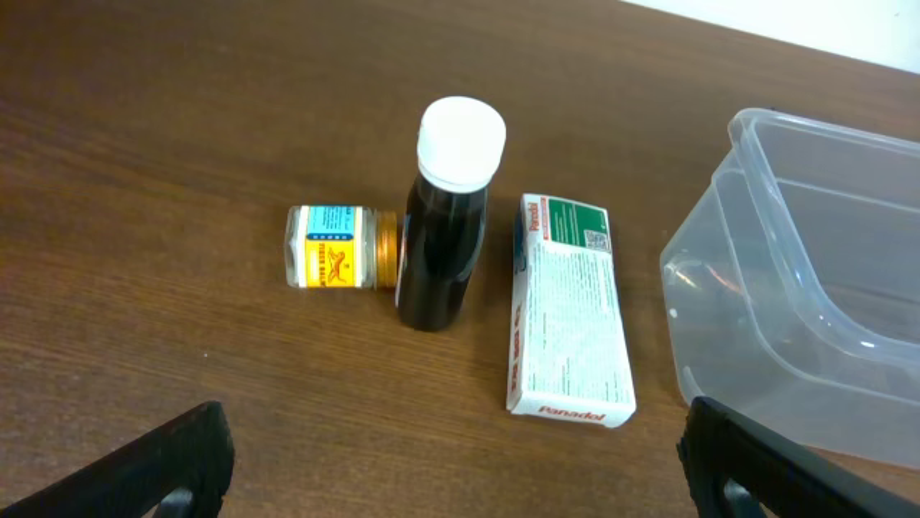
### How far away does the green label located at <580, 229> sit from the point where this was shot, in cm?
25.6 centimeters

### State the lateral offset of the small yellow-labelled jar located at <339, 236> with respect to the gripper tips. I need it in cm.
5.4 centimeters left

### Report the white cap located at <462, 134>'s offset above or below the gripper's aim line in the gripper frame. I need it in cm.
4.0 centimeters up

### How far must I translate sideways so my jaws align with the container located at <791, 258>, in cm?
12.5 centimeters right

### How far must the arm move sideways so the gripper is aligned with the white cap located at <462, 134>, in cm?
0.1 centimeters right

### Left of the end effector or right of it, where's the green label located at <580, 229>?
right

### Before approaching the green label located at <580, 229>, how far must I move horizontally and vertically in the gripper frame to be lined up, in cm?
6.5 centimeters right / 2.6 centimeters down

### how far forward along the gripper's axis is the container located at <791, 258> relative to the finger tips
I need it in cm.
8.6 centimeters

